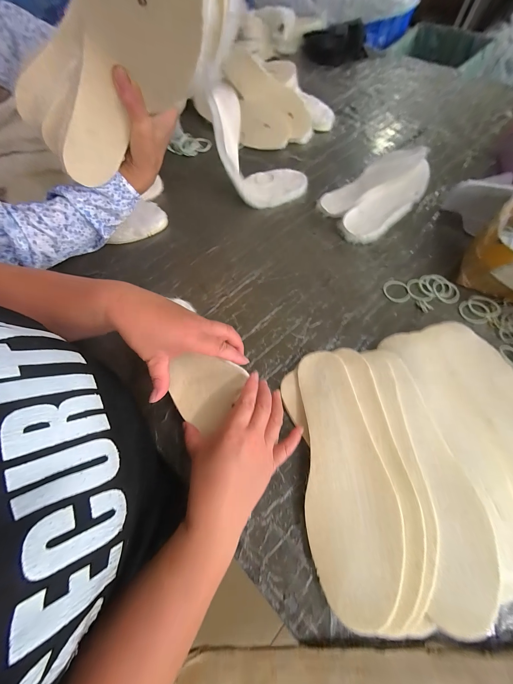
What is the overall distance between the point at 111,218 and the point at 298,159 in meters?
0.464

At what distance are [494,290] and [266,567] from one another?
0.508m

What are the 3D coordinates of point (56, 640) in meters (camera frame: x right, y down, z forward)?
(-0.119, 0.178, 0.144)

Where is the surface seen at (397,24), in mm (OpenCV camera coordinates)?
(591, -1332, 1017)

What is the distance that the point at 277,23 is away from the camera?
0.752 m

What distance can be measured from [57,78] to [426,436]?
1.848ft

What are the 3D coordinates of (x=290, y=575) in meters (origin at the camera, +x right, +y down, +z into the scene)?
(0.036, 0.244, 0.254)

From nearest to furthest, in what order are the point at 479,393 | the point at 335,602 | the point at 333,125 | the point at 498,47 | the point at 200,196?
1. the point at 335,602
2. the point at 479,393
3. the point at 200,196
4. the point at 333,125
5. the point at 498,47

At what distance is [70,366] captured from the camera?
22.1cm

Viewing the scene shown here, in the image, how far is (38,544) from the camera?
5.80 inches

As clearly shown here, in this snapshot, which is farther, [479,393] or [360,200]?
[360,200]

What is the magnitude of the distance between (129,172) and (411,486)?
1.732ft

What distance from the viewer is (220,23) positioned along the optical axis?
7.89 inches

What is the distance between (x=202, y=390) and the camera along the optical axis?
12.55 inches

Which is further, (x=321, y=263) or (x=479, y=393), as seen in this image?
(x=321, y=263)

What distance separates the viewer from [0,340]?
191 millimetres

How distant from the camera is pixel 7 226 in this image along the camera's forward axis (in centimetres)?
29.0

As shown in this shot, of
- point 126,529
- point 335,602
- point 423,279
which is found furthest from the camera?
point 423,279

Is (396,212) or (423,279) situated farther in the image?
(396,212)

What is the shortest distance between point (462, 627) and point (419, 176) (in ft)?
2.151

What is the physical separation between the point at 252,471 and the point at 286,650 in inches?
6.31

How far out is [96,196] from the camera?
0.332 m

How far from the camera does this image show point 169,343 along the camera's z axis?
260 mm
